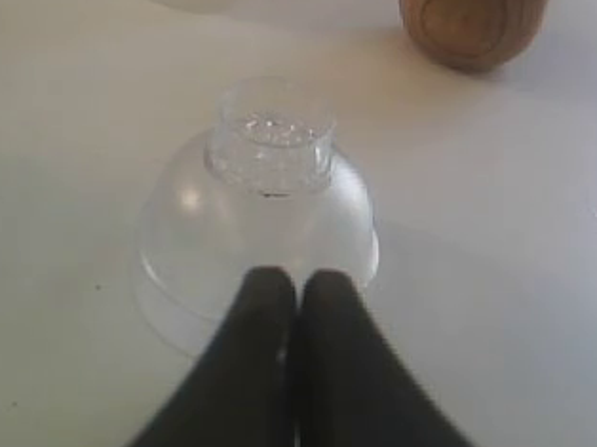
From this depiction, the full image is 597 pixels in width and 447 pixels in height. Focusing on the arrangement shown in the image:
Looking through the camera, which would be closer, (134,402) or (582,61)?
(134,402)

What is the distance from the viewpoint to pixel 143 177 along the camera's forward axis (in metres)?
0.387

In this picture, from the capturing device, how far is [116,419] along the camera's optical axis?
299mm

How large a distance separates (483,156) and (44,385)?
221mm

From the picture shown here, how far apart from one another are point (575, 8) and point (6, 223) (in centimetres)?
36.2

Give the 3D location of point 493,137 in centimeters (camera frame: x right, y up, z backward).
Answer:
(9.1, 4.0, -43.9)

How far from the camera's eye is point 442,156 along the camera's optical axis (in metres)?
0.424

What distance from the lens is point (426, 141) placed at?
0.431 metres

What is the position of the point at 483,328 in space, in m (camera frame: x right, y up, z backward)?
(0.067, -0.037, -0.347)

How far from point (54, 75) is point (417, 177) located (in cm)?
17.6

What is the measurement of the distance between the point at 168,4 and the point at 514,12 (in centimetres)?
18.3

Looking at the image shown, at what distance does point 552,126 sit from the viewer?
1.486ft

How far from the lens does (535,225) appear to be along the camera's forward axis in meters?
0.394

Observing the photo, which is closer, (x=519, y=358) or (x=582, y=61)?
(x=519, y=358)

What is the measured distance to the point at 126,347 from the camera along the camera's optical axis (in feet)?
1.051

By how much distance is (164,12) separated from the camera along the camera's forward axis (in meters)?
0.494

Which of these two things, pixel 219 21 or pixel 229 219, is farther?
pixel 219 21

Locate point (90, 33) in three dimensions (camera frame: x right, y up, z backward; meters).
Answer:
(-0.106, 0.096, -0.468)

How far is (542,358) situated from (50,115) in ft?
0.752

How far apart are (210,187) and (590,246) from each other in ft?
0.521

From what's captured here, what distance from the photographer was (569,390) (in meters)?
0.330
